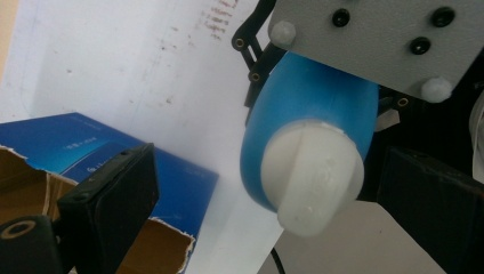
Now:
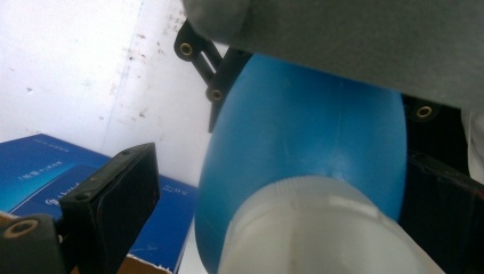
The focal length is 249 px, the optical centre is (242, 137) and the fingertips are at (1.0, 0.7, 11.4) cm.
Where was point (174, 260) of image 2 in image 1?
[196, 229]
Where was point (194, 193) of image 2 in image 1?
[211, 176]
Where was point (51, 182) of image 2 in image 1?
[90, 153]
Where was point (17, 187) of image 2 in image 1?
[65, 154]
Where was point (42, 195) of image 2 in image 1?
[84, 164]
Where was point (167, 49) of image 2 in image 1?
[197, 42]
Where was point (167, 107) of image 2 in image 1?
[192, 96]
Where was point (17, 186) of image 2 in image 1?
[64, 154]
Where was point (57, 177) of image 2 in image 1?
[94, 150]
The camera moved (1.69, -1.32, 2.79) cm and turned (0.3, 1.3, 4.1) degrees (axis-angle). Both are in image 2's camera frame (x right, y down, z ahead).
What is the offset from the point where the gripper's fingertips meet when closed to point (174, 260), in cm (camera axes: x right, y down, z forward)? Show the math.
In image 1: (196, 229)
Lens distortion: small
Corrected for the turn = (196, 229) rotated by (-0.3, -1.3, -4.1) degrees = (197, 234)
Parallax in y = 234 - 260 = -26 px
Pixels from centre = 234 - 137 = 97 px
Depth = (focal length · move down - pixels from centre · move ahead) / parallax = (249 · (-1.32) - 97 · 2.79) / (-26) = (-328.68 - 270.63) / (-26) = -599.31 / (-26) = 23.1 cm
Right of the camera ≈ -6.4 cm
Down from the camera ≈ 11.6 cm
From the fingertips = (right, down, depth) - fingertips = (-6.4, 11.6, 23.1) - (1.0, 0.7, 11.4) = (-7.4, 10.9, 11.7) cm
If I closed now, would that point be between the fingertips? no
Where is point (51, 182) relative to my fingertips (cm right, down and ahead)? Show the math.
In image 1: (90, 153)
Lens distortion: small
Corrected for the turn = (90, 153) rotated by (-0.3, -1.3, -4.1) degrees = (84, 166)
Parallax in x = 84 - 51 = 33 px
Pixels from centre = 84 - 242 = -158 px
Depth = (focal length · move right - pixels from centre · move ahead) / parallax = (249 · 1.69 - (-158) · 2.79) / 33 = (420.81 - (-440.82)) / 33 = 861.63 / 33 = 26.1 cm
Right of the camera ≈ -20.2 cm
Down from the camera ≈ 4.8 cm
From the fingertips = (right, down, depth) - fingertips = (-20.2, 4.8, 26.1) - (1.0, 0.7, 11.4) = (-21.2, 4.1, 14.7) cm
If I closed now, would that point be between the fingertips? no
